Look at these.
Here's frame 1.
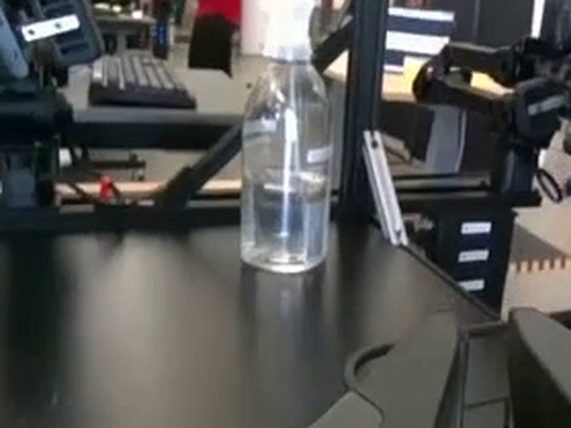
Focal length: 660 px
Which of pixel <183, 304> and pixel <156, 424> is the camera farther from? Pixel <183, 304>.
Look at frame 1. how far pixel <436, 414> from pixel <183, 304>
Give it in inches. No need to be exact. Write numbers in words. Twenty-one inches.
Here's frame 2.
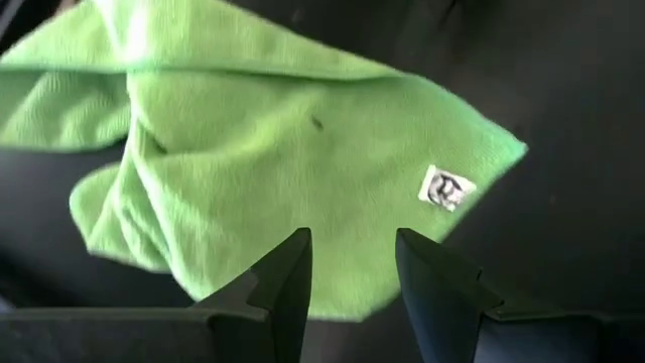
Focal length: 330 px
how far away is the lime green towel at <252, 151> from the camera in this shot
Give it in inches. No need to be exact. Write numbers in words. Seven inches.
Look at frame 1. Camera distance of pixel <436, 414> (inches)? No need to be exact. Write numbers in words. Three inches.
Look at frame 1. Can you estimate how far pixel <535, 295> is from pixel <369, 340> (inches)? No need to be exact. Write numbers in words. Ninety-eight inches.
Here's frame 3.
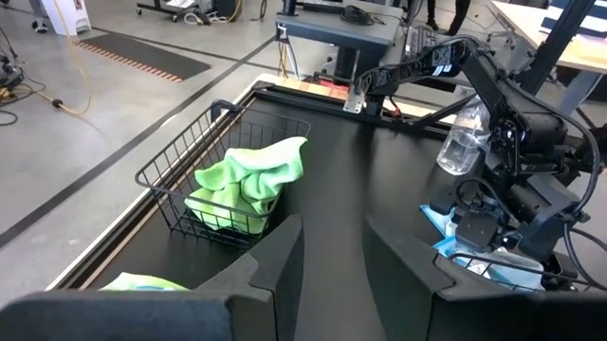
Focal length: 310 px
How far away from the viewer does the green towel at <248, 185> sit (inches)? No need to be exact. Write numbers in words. Twenty-two inches.
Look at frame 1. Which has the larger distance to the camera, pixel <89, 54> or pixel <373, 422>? Pixel <89, 54>.
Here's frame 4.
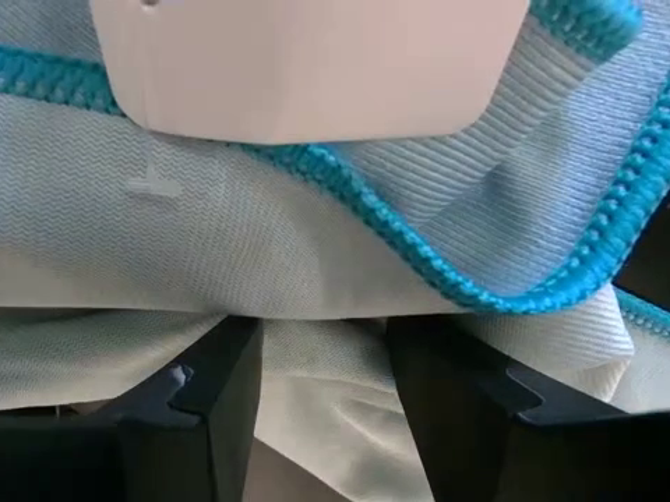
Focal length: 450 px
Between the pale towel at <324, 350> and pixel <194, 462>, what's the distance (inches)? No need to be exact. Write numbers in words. Two inches.
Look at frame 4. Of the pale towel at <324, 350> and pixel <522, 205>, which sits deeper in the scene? The pale towel at <324, 350>.
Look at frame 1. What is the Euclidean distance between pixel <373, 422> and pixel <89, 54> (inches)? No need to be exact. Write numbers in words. Twenty-one inches.
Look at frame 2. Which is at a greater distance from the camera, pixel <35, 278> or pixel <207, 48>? Pixel <35, 278>.
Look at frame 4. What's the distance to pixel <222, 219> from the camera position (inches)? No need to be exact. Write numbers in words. Three inches.
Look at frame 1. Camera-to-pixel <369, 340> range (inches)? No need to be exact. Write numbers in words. Twenty inches.
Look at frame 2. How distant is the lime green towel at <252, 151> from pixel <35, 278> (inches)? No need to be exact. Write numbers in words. Seven inches.
